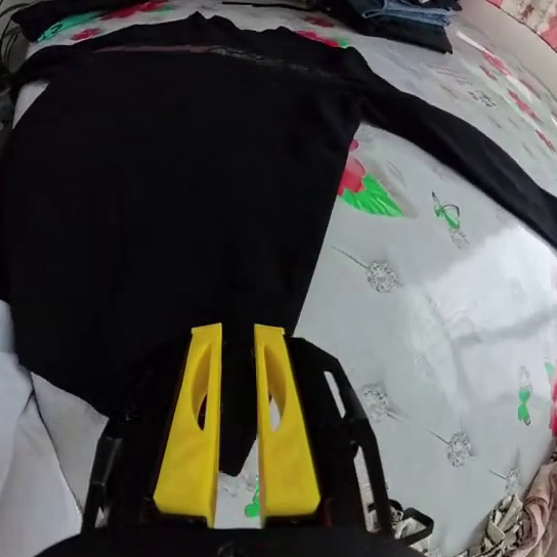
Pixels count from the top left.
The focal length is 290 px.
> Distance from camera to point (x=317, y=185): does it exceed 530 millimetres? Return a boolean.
False
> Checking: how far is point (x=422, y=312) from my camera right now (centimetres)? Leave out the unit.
27
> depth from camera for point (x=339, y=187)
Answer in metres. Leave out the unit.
0.32
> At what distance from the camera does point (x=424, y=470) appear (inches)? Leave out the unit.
8
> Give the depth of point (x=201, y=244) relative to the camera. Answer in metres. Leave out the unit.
0.25
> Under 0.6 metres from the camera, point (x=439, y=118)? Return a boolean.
True
